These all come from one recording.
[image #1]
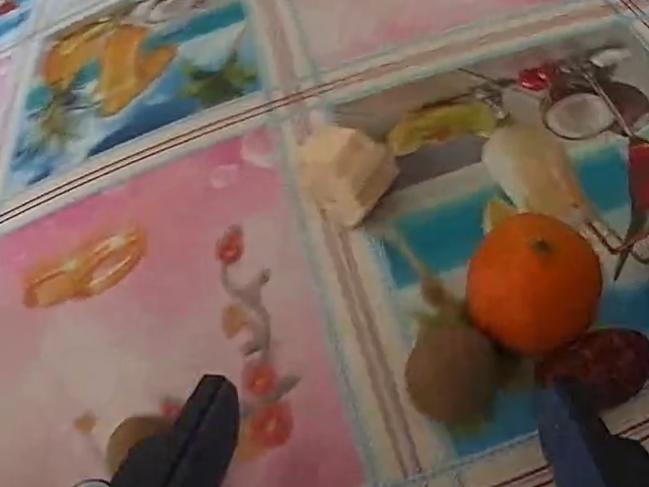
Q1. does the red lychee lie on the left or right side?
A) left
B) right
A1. B

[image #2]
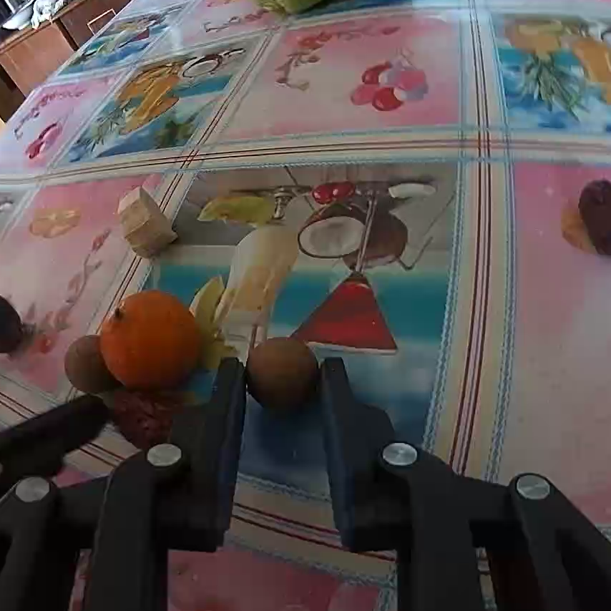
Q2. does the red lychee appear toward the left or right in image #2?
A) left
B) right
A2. A

